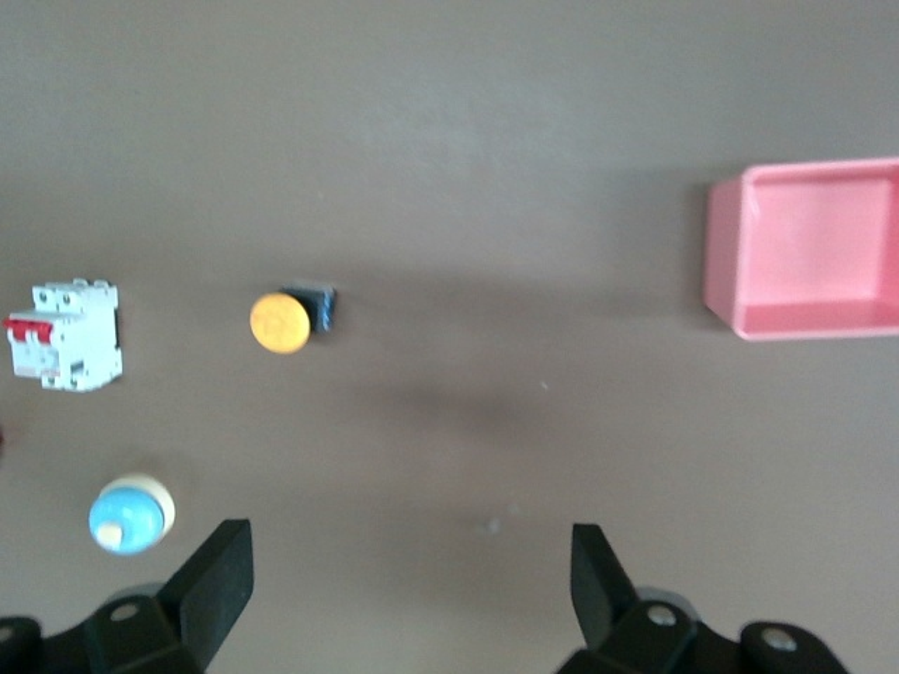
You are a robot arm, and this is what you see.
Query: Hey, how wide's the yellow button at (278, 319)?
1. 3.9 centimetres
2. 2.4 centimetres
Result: 1.
